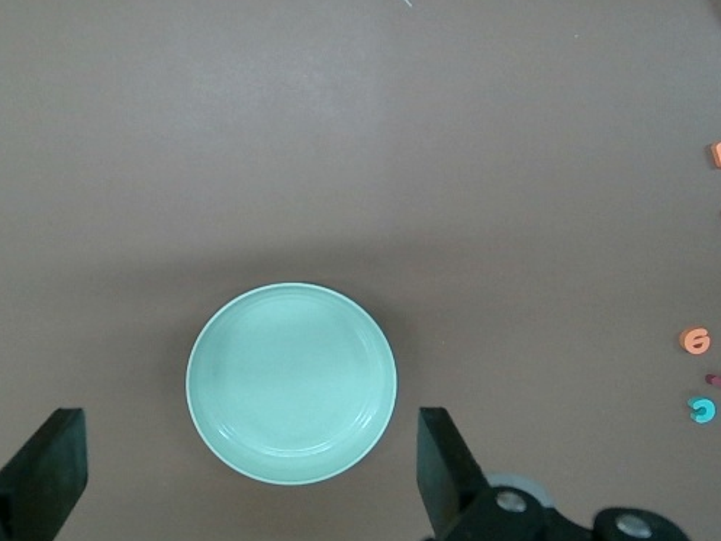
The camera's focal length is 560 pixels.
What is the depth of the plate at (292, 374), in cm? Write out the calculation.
Real span: about 19.6 cm
Edge pixels: (186, 383), (395, 383)
Apparent span = 395 - 186 = 209 px
Depth = focal length * real span / apparent span = 560 * 19.6 / 209 = 52.5 cm
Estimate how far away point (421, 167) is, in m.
0.533
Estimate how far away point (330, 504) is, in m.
0.563
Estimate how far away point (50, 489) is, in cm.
12.8
